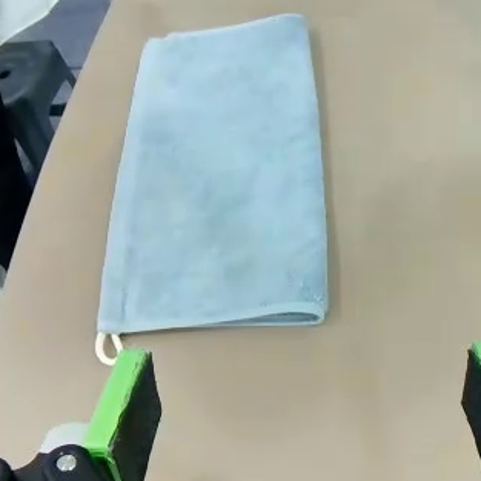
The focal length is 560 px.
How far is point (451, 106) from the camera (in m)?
0.519
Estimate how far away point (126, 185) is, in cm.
46.6
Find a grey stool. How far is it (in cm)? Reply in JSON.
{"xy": [33, 69], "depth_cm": 127.9}
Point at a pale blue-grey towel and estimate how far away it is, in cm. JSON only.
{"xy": [217, 212], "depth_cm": 44.8}
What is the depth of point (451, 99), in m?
0.524
